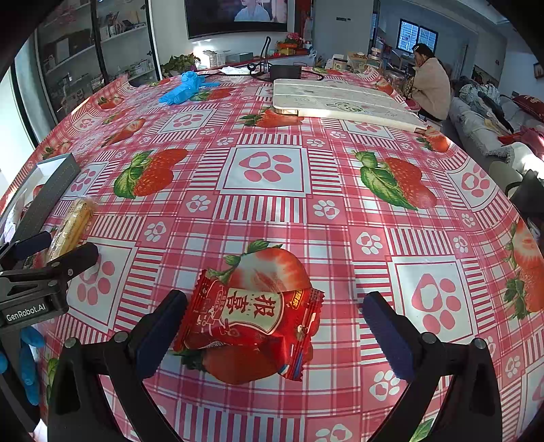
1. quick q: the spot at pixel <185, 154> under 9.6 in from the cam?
yep
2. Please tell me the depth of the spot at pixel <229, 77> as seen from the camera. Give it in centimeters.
40.1 cm
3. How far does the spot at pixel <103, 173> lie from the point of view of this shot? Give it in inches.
7.4 in
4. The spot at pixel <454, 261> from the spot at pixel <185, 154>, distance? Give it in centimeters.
26.7 cm
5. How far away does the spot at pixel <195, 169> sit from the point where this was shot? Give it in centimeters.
17.6 cm
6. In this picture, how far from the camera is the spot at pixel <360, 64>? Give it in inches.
33.2 in
